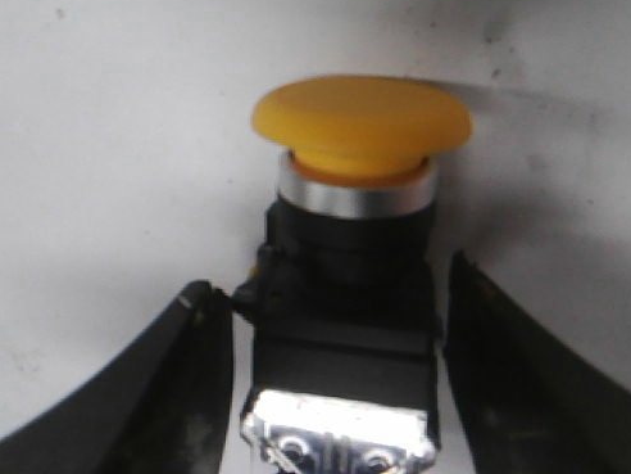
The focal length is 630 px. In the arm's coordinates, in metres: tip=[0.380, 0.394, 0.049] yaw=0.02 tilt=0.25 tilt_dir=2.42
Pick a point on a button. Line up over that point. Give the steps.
Button: pixel (353, 283)
Going straight down, the gripper lands at: (339, 324)
Offset right in the image ≈ 0.004 m
Offset up in the image ≈ 0.011 m
Image right, in the arm's axes = (cos(yaw), sin(yaw)) = (cos(0.02), sin(0.02)) = (1.000, 0.020)
Image up, in the arm's axes = (-sin(yaw), cos(yaw)) = (-0.020, 1.000)
Move = offset right * image right + offset up * image up = 0.004 * (1.000, 0.020) + 0.011 * (-0.020, 1.000) = (0.004, 0.011) m
Target = tip + move = (0.380, 0.394) + (0.004, 0.011) = (0.384, 0.405) m
Distance to move = sqrt(0.004^2 + 0.011^2) = 0.012 m
Already lined up (within 0.02 m)? 0.012 < 0.02, so yes
